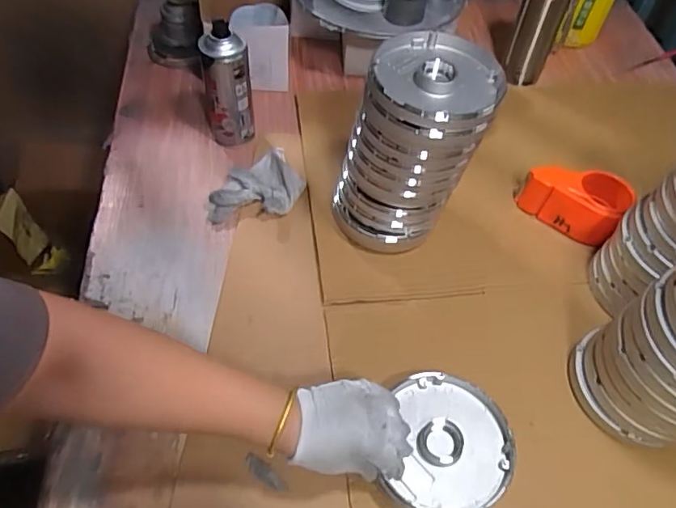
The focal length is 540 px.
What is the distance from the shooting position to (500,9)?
1.017 meters

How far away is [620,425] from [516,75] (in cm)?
59.0

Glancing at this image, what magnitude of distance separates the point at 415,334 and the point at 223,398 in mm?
267

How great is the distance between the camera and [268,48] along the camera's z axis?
79.2 centimetres

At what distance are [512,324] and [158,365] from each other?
409 mm

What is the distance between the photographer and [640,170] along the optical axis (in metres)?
0.794

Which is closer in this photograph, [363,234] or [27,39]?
[363,234]

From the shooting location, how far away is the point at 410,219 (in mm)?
633

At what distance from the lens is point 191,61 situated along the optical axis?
86.5cm

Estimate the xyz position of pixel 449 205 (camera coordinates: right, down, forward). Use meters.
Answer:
(0.146, -0.063, 0.707)

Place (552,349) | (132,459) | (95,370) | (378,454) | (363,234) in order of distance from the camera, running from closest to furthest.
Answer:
(95,370), (378,454), (132,459), (552,349), (363,234)

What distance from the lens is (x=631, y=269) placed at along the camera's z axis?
1.941 ft

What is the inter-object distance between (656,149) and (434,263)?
0.417 m

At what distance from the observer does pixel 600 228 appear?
2.211 feet

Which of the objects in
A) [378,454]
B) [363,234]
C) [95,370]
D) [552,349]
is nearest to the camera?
[95,370]

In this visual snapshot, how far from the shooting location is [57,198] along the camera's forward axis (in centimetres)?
117.9

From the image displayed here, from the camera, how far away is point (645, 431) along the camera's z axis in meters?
0.532

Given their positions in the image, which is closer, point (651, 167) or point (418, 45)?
point (418, 45)

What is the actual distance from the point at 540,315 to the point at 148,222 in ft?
1.651

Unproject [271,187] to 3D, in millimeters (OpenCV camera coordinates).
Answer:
(-89, -89, 715)

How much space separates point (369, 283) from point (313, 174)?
18.5cm

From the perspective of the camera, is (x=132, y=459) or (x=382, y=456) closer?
(x=382, y=456)

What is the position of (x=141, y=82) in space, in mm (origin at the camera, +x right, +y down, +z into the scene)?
(-312, -272, 854)
